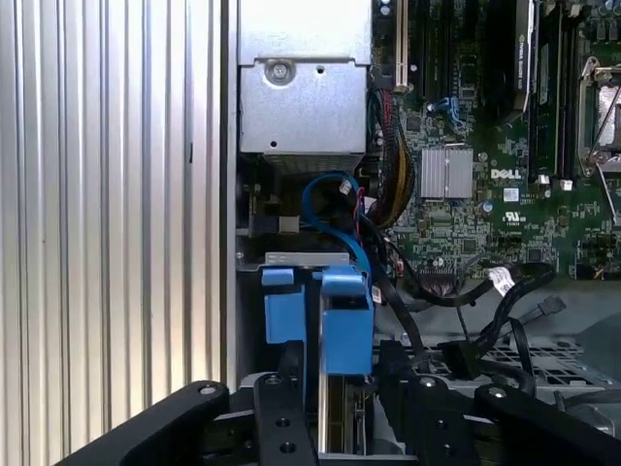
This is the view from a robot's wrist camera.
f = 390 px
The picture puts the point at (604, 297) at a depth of 0.344 m.
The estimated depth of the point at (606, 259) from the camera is 0.330 m.
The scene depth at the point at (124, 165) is 0.356 m.
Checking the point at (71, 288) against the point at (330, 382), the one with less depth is the point at (330, 382).
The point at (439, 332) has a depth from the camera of 0.350 m.
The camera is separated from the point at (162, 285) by 0.361 m.
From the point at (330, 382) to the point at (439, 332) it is 0.177 m.
